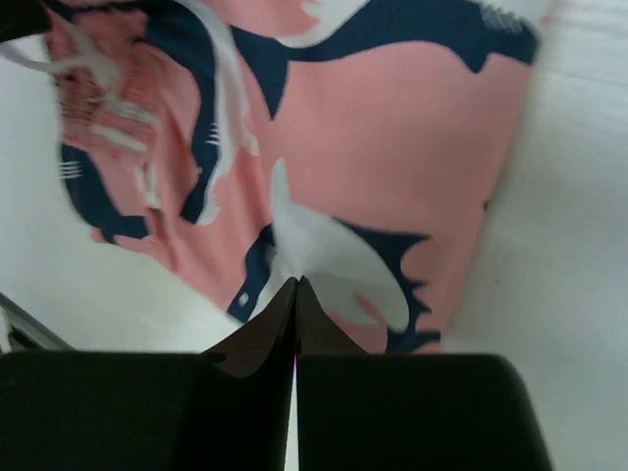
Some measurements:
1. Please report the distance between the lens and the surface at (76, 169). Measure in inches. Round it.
9 inches
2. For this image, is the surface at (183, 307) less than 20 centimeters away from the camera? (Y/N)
N
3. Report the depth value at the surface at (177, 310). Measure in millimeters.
295 millimeters
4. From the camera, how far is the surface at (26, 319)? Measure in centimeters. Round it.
45 centimeters
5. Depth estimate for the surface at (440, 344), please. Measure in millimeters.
179 millimeters
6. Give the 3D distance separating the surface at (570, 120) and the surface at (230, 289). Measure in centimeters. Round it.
17 centimeters
